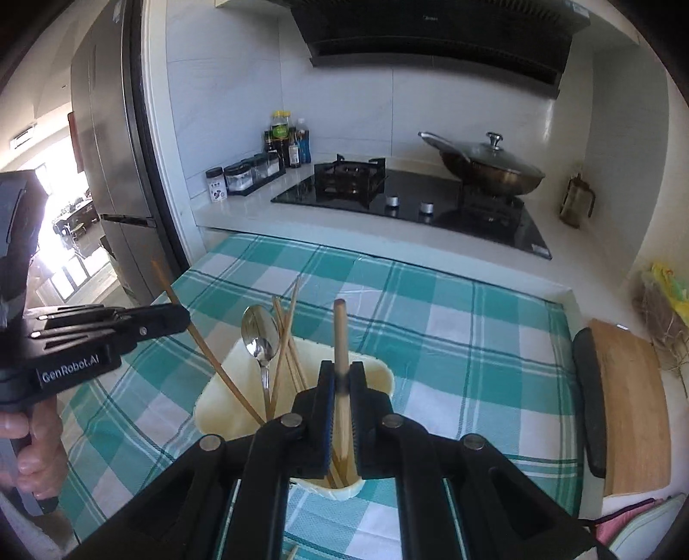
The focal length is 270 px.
ok so the spot at column 354, row 287 and the metal spoon @ column 260, row 334, which one is further away from the camera in this shot -> The spot at column 354, row 287
How far back from the lens is the spot at column 249, row 187 (mm)? -> 789 millimetres
Would you say the spot at column 190, row 411 is behind the spot at column 252, row 112, depth-wise, from the camera's view? Answer yes or no. -> No
Assess if the spot at column 203, row 312 is at a larger distance from the camera than the spot at column 355, row 98. Answer yes or no. -> No
Report the depth value at the spot at column 553, row 207. Use mm. -> 750 millimetres
Checking: how far is the metal spoon @ column 260, row 334 from the spot at column 354, row 287 (mm)? -> 286 millimetres
Kindly provide the distance between the spot at column 252, row 112 and the spot at column 249, row 187. Use mm. -> 332 millimetres
